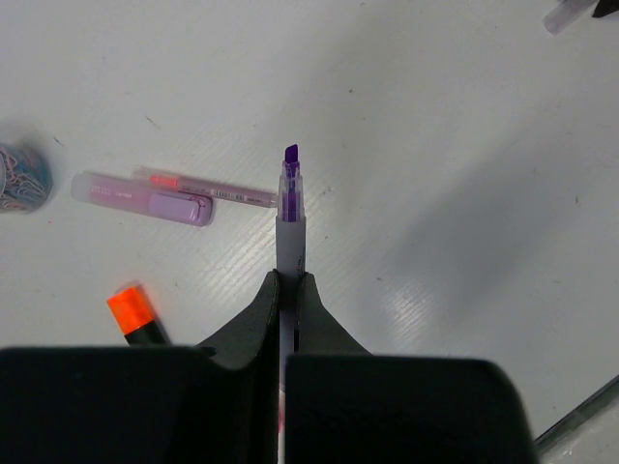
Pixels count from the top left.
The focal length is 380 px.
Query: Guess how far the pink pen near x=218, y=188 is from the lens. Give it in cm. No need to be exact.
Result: Estimated at 29 cm.
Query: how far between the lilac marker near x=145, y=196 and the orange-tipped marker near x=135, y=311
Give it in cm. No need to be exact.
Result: 9 cm or so.
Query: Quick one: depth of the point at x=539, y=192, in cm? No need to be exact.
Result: Close to 26 cm.
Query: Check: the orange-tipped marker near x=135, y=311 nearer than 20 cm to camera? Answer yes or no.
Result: no
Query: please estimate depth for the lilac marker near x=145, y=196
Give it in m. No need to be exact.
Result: Depth: 0.30 m.
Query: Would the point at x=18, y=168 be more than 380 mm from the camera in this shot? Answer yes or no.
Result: no
